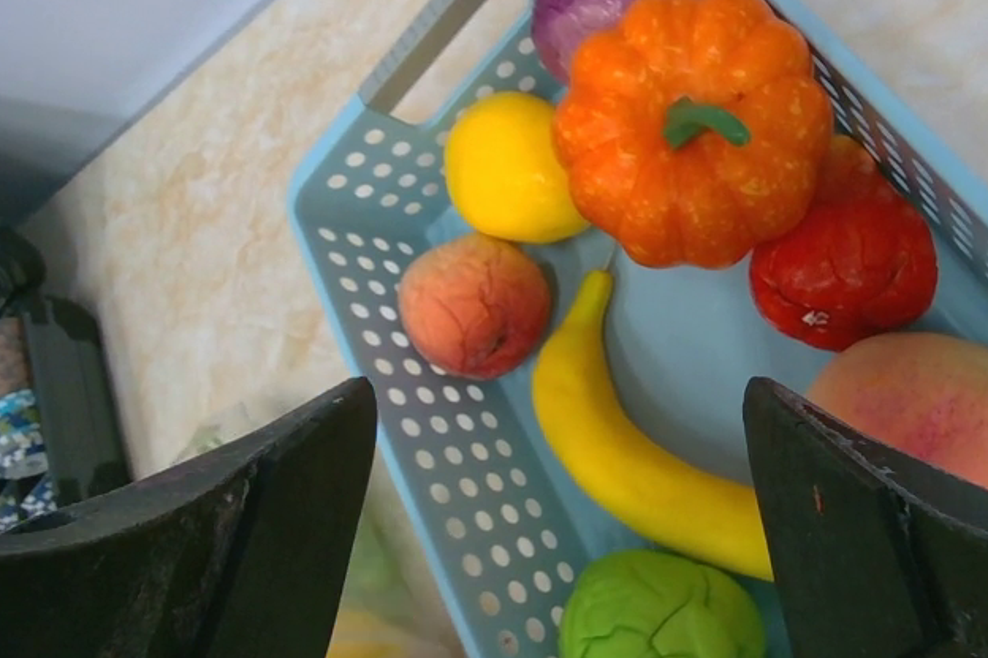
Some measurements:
The Euclidean distance from the green cabbage at (x=664, y=620) to the orange pumpkin at (x=694, y=122) measures 153 millimetres.
The scene depth at the lemon is 276 millimetres.
Seen from the camera, the basket lies at a depth of 349 millimetres.
The actual distance between the lemon at (x=505, y=170) and the banana at (x=619, y=446) is close to 118 millimetres.
The banana sits 262 millimetres from the camera.
